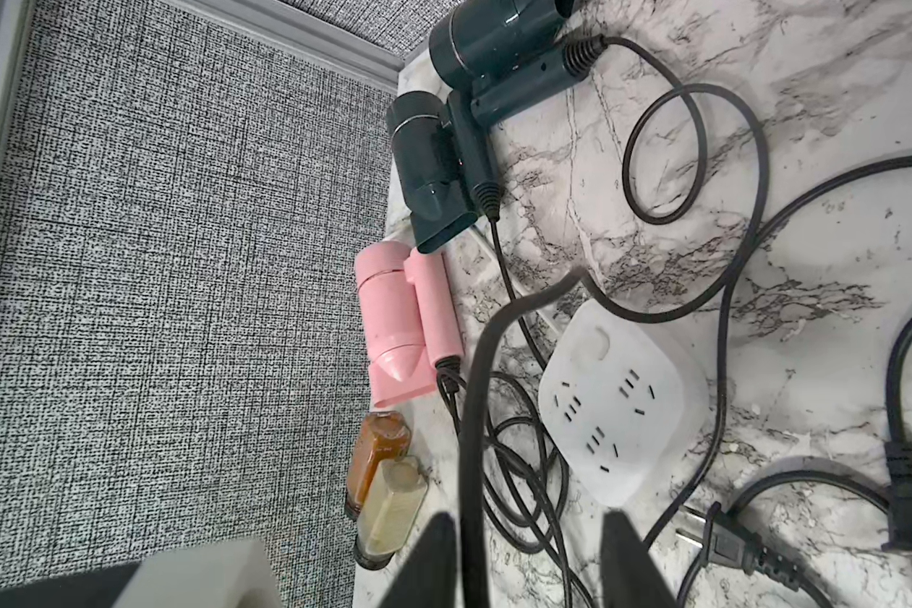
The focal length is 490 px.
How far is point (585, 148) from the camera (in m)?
0.384
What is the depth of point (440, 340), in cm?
46.3
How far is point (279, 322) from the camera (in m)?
0.639
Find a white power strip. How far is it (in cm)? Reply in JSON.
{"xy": [622, 391], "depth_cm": 29.2}
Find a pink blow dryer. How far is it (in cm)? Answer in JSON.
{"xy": [400, 276], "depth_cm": 51.1}
